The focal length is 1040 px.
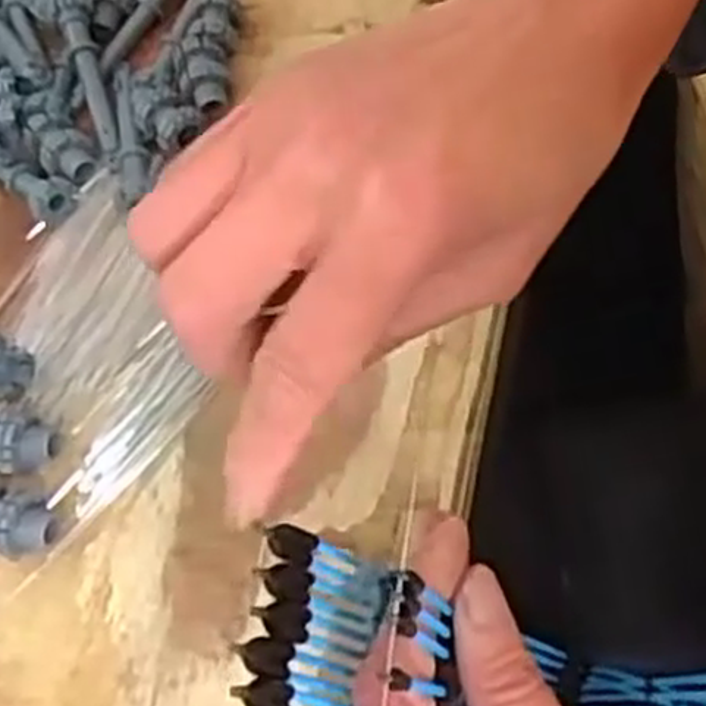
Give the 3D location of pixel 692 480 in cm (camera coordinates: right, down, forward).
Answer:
(14.9, 5.5, 46.0)

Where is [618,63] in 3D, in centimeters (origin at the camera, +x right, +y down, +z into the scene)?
(6.5, -7.1, 24.4)

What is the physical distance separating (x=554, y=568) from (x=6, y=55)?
0.36 meters

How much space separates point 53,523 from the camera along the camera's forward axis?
429mm

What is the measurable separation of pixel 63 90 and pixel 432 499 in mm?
278

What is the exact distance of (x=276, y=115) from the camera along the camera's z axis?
0.770ft

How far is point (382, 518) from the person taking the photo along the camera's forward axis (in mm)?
399

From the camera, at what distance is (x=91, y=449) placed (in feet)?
1.47

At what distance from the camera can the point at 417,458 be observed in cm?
40.2

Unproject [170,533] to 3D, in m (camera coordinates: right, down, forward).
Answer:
(-0.067, 0.065, 0.424)

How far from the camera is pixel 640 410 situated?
1.638ft

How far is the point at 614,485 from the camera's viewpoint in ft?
1.53

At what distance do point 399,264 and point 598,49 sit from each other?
0.08 metres

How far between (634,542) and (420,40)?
28.0cm

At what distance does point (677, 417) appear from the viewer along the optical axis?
0.49 metres

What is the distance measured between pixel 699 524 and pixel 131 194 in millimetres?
286

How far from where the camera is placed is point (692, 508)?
1.489ft

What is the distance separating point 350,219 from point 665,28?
4.09 inches
